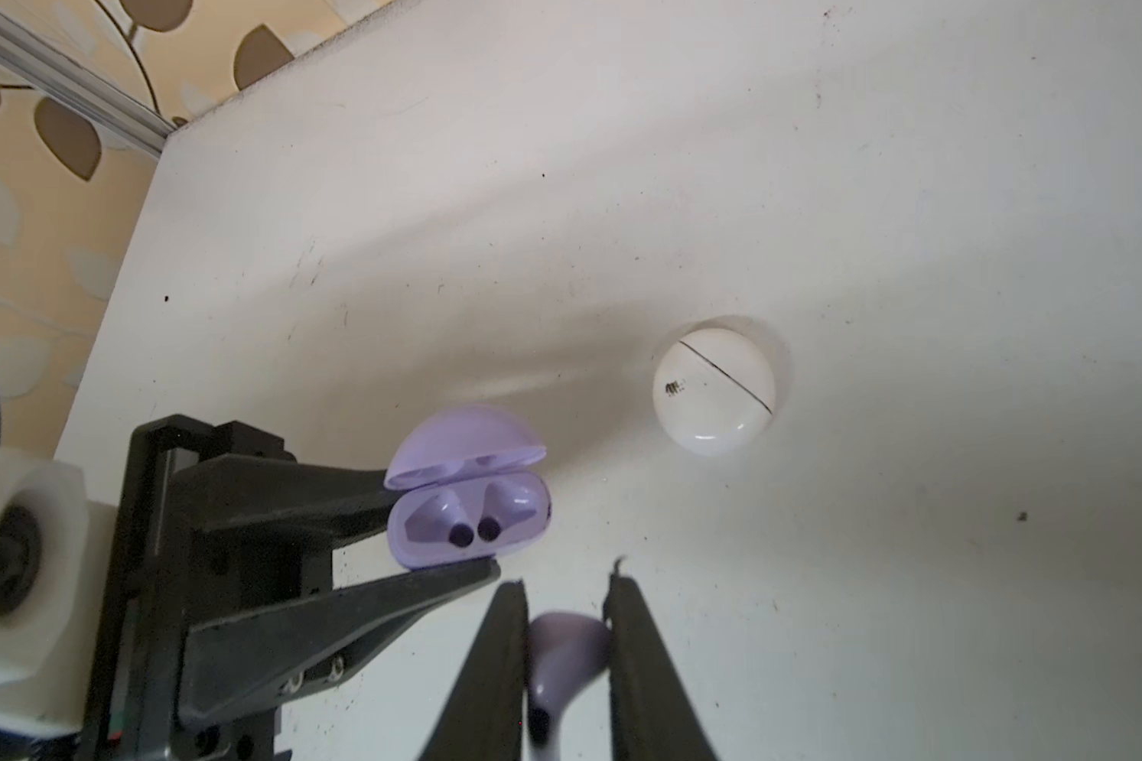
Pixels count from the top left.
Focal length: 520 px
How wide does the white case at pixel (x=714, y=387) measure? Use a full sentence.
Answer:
To fit around the white case at pixel (x=714, y=387), the fingers should spread 49 millimeters.
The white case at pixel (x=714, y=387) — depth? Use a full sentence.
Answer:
In camera coordinates, the white case at pixel (x=714, y=387) has a depth of 207 millimeters.
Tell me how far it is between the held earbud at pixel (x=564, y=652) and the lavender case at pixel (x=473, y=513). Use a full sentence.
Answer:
A straight line from the held earbud to the lavender case at pixel (x=473, y=513) would be 76 millimeters long.
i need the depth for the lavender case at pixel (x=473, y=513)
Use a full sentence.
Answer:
The picture puts the lavender case at pixel (x=473, y=513) at a depth of 152 millimeters.
